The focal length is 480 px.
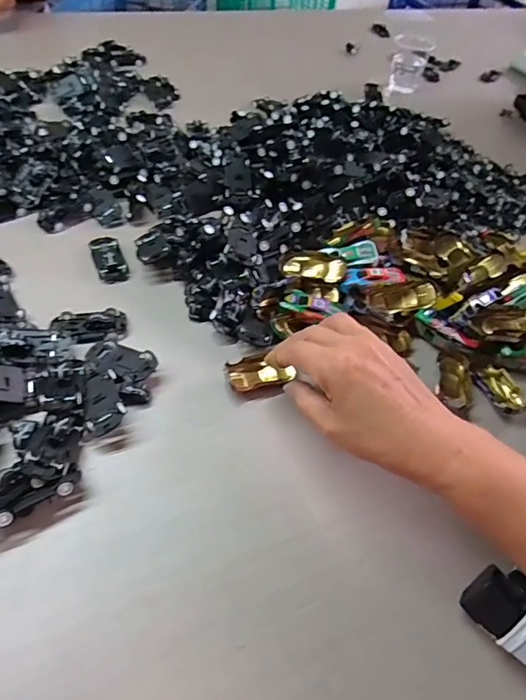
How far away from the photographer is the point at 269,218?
527mm

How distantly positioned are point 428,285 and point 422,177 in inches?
9.06

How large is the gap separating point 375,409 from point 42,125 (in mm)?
575

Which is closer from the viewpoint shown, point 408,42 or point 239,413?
point 239,413

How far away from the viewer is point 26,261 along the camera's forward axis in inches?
18.95

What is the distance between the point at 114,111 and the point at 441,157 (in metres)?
0.455

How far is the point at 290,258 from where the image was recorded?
19.36 inches

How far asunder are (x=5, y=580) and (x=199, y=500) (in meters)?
0.129

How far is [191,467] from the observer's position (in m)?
0.363

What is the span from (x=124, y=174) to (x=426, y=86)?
660 millimetres

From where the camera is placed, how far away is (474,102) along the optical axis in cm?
85.5

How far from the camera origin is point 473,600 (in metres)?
0.300

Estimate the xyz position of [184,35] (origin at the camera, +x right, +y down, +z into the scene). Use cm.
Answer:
(-19.4, -77.3, 119.1)

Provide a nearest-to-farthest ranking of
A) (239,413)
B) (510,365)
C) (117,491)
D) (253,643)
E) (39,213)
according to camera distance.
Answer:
1. (253,643)
2. (117,491)
3. (239,413)
4. (510,365)
5. (39,213)

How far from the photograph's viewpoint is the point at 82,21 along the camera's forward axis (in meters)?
1.106

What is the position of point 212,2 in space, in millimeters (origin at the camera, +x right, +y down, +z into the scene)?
(-248, -1717, 2393)

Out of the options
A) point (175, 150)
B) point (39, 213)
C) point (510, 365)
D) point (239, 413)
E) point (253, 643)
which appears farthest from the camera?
point (175, 150)

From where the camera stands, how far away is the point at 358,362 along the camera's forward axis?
30.8 centimetres

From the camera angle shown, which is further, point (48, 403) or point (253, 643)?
point (48, 403)

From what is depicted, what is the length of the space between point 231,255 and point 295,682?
1.088 feet

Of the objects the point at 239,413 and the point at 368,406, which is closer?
the point at 368,406

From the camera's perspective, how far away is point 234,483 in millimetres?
354

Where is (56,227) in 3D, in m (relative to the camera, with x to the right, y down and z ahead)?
(-0.219, -0.130, 0.514)
